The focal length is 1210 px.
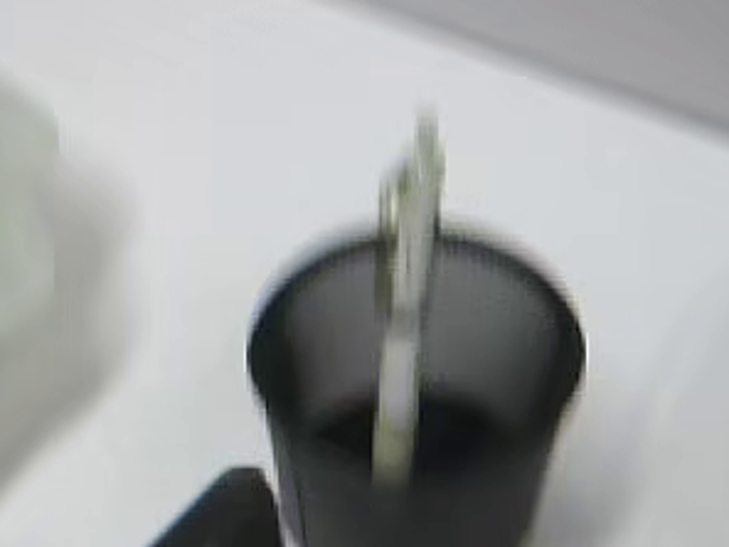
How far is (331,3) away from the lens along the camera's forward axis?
498mm

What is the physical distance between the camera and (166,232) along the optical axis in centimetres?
42.7

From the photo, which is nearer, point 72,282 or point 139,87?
point 72,282

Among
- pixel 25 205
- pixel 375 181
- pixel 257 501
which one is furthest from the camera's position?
pixel 375 181

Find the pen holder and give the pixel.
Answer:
(417,407)

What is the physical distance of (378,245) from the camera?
32.1 cm

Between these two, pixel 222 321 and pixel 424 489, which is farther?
pixel 222 321

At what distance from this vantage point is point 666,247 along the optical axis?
42.2 centimetres

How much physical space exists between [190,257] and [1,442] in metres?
0.084

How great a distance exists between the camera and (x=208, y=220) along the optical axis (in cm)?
43.0

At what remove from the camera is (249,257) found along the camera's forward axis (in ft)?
1.380

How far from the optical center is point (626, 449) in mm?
376

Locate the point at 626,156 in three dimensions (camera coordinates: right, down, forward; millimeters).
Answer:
(98, -44, 448)

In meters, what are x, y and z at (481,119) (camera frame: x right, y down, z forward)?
(0.044, -0.059, 0.460)

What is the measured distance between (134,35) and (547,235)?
17.9 cm

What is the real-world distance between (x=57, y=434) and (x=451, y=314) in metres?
0.129

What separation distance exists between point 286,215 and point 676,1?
160mm

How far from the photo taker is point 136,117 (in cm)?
45.9
